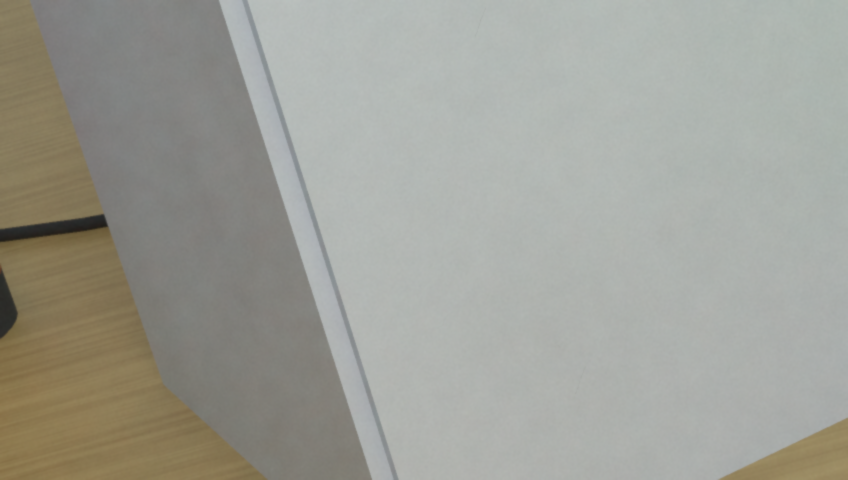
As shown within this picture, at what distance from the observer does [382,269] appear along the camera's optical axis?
1.483ft

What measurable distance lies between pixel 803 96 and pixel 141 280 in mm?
193

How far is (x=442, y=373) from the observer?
46.2 cm

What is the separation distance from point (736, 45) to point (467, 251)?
6.8cm

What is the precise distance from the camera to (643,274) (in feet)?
1.557

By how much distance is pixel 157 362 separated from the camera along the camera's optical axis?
623 mm

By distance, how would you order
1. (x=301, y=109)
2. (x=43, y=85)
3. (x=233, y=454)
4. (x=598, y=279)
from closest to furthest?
(x=301, y=109) → (x=598, y=279) → (x=233, y=454) → (x=43, y=85)

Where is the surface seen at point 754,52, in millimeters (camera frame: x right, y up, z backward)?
(65, 37, -474)

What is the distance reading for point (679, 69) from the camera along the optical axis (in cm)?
46.8

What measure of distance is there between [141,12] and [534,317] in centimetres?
10.3

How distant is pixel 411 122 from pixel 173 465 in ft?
0.526

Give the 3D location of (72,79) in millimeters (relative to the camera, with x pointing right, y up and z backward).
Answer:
(-85, 39, -581)

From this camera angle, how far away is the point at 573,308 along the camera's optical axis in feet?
1.542

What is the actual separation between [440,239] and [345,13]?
0.158 ft

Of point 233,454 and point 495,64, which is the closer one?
point 495,64

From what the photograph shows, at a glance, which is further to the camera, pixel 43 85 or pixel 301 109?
pixel 43 85

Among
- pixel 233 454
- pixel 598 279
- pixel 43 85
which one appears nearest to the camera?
pixel 598 279

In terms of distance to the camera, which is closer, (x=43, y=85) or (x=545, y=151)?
(x=545, y=151)

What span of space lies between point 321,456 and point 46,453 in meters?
0.133

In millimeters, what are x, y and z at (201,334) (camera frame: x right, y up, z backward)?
(-52, -22, -559)

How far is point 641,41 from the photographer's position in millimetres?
463

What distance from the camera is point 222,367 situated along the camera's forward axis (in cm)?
55.1

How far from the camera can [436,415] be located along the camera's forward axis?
1.520ft
